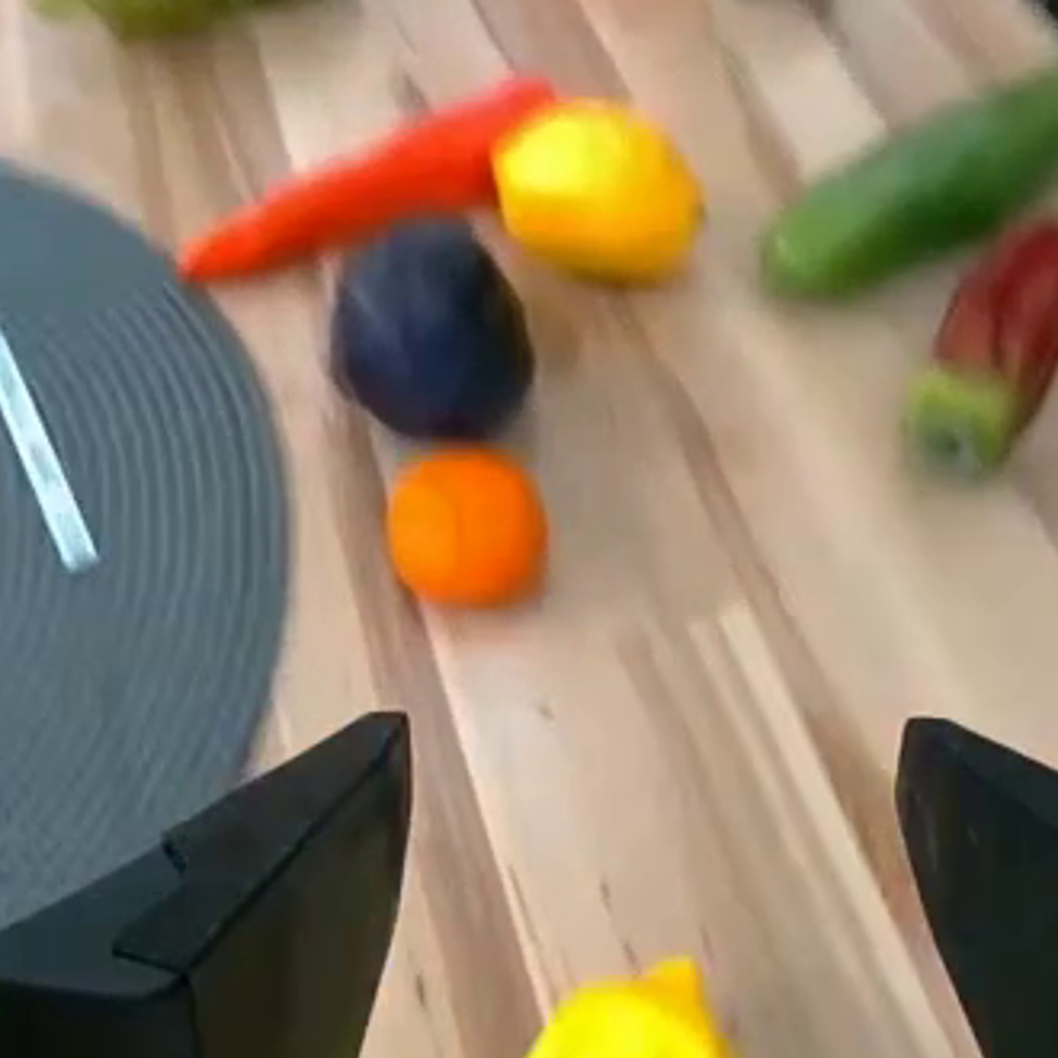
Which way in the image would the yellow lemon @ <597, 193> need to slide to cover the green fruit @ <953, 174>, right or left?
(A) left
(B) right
(B) right
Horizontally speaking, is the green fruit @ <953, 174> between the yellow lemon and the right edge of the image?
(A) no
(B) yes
(B) yes
